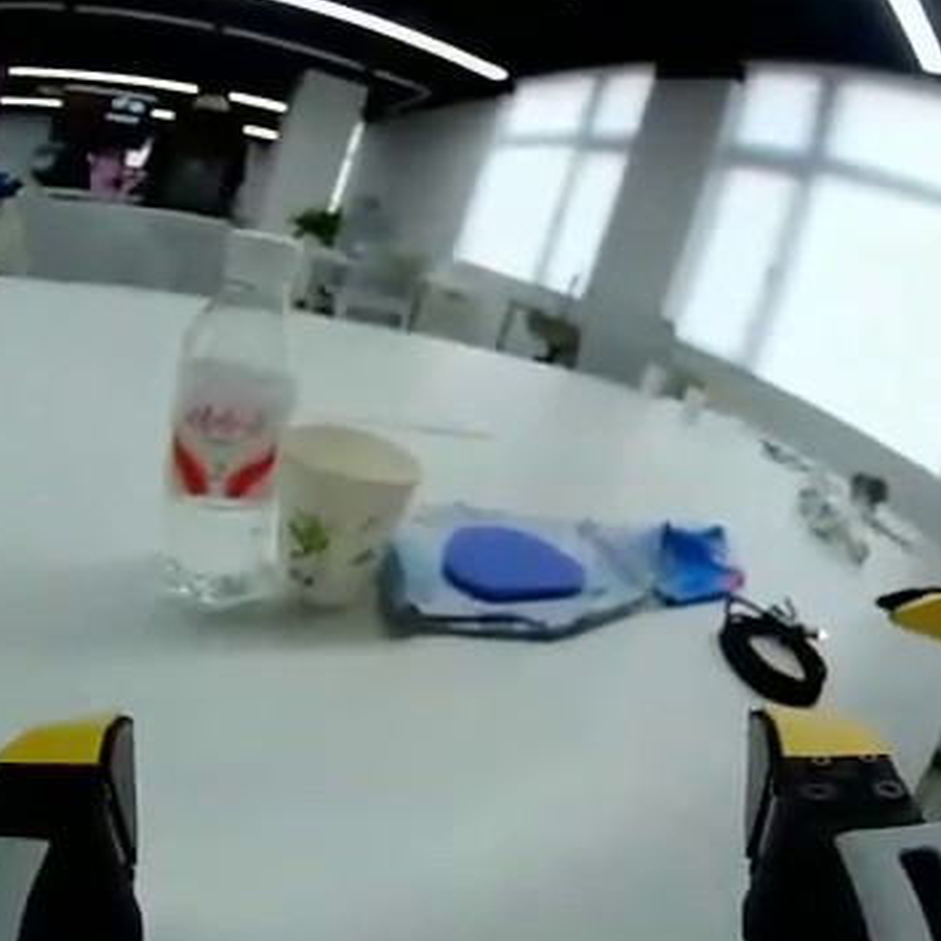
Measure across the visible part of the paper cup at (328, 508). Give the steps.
True span ≈ 9.6 cm
Endpoints: (291, 590), (364, 430)
Span in pixels = √((364 − 291)² + (590 − 430)²) = 176 px
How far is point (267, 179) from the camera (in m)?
4.87
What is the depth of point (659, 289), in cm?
279.6
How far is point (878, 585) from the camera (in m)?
0.63
